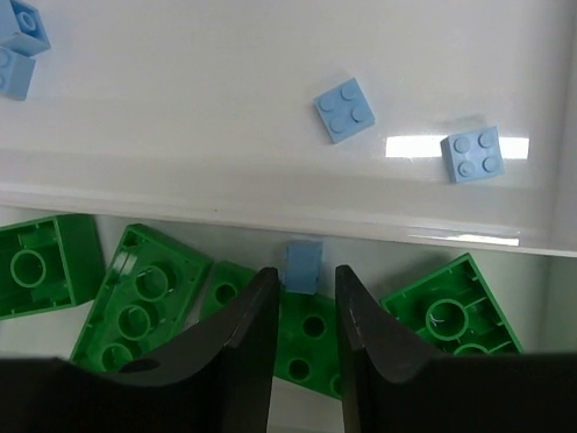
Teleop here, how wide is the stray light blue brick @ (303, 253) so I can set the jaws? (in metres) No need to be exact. 0.01 metres, roughly.
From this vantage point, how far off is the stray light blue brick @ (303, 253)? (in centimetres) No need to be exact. About 15 centimetres from the camera.
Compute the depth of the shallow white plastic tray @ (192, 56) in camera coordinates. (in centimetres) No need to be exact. 17 centimetres, roughly.
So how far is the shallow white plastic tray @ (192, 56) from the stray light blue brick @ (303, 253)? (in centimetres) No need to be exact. It's about 8 centimetres.
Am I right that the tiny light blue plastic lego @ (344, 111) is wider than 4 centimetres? nope
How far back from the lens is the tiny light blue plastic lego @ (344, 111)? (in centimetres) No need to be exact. 15 centimetres, roughly.
